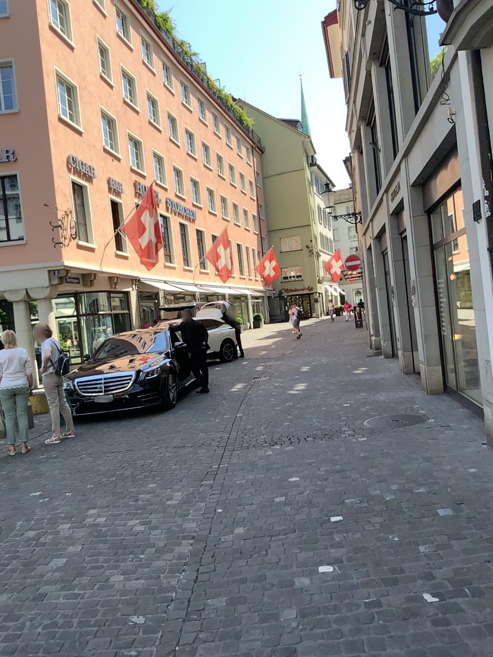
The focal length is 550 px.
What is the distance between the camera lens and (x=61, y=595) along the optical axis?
3096 millimetres

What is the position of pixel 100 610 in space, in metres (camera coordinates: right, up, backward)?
(-0.78, -1.50, -2.89)

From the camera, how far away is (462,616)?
2463 mm

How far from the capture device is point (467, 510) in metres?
3.68

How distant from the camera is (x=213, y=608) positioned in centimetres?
282

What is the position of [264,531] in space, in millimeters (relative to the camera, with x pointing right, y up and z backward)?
(115, -1388, -3725)

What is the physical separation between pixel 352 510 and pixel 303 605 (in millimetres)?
1278

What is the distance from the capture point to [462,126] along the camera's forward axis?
453 centimetres

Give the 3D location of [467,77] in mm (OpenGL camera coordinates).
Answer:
(1741, 1978, -4352)

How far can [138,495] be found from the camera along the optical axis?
4746 mm

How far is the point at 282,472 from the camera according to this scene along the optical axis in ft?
16.3

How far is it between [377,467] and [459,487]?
829 mm

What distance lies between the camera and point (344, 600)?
2719 mm

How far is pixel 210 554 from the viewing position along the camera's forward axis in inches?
136
